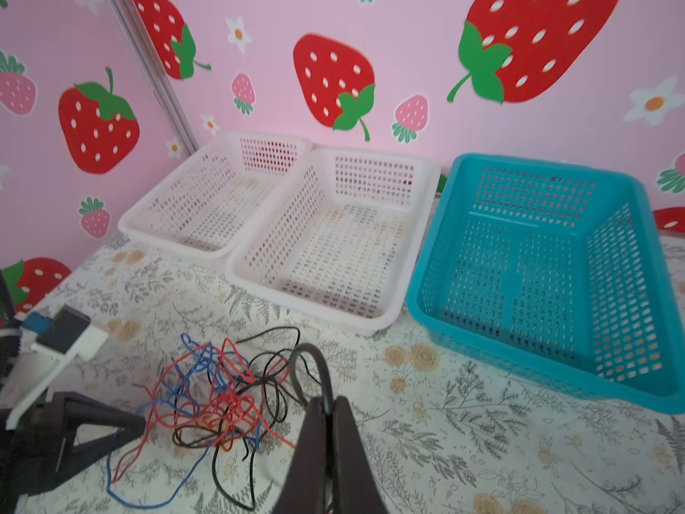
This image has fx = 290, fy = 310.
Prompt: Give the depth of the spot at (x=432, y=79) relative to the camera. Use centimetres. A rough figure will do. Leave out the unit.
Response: 52

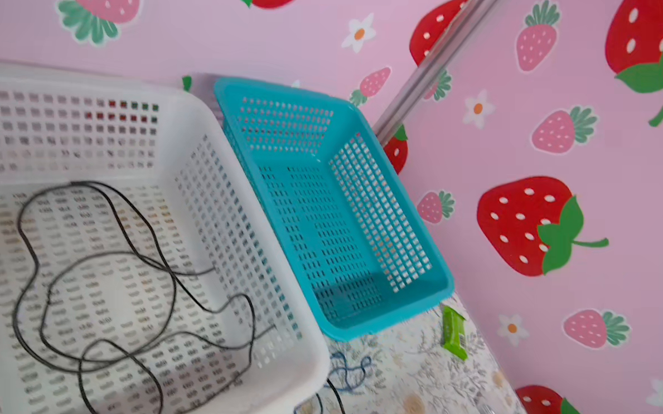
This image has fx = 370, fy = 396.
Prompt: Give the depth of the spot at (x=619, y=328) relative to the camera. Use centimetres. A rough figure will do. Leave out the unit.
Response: 54

